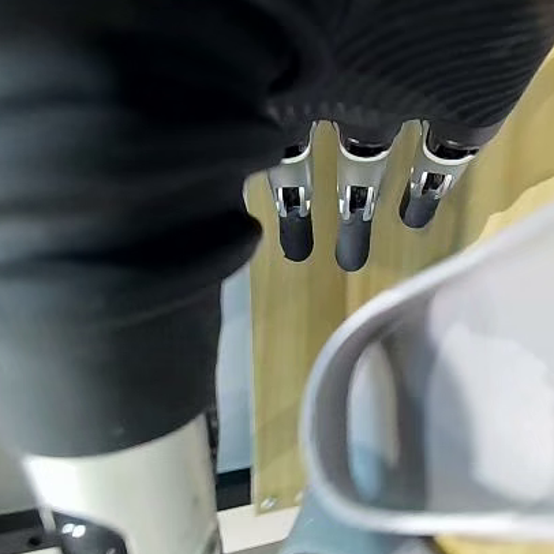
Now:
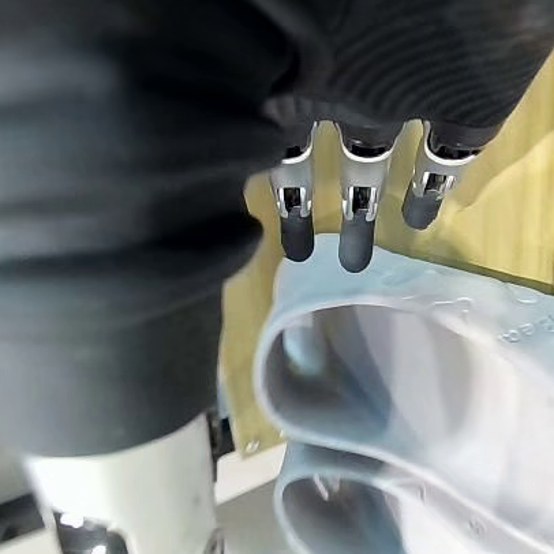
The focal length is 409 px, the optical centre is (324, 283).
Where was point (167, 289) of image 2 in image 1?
on the gripper
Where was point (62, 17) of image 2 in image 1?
on the gripper
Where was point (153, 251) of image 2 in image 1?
on the gripper
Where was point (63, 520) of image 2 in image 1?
on the gripper
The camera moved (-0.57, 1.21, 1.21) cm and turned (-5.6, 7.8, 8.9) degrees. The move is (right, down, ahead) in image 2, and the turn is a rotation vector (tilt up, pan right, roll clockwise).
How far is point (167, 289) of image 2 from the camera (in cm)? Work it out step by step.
Match in image 1: it moves with the camera, so can't triangulate
Estimated depth ≈ 4.7 cm
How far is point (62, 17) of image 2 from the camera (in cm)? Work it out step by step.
Match in image 1: it moves with the camera, so can't triangulate
Estimated depth ≈ 3.3 cm
